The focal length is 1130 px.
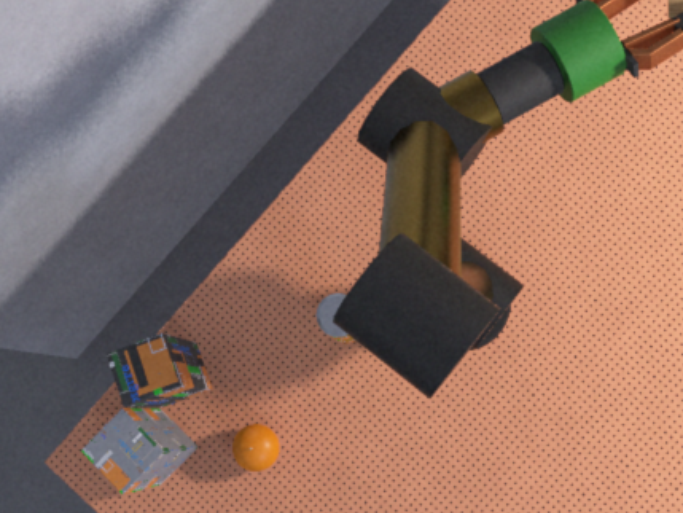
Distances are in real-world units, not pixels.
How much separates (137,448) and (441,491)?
400 millimetres

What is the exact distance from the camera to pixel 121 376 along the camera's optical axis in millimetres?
1312

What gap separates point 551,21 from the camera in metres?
1.11

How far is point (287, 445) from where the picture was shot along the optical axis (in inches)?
57.99

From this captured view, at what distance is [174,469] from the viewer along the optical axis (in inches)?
57.68

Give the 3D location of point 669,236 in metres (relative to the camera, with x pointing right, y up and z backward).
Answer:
(0.427, 0.026, -1.465)

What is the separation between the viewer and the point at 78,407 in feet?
7.48

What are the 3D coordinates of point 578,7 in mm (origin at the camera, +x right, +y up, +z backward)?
(234, 246, -1112)

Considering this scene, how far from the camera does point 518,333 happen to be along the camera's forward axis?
146.6 cm

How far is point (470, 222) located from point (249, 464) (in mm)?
426

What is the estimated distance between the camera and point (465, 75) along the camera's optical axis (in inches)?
43.87

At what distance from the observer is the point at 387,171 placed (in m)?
1.06

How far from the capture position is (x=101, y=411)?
150.1 centimetres

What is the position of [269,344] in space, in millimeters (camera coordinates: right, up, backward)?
(-95, -117, -1493)

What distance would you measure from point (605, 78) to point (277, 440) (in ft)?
2.06
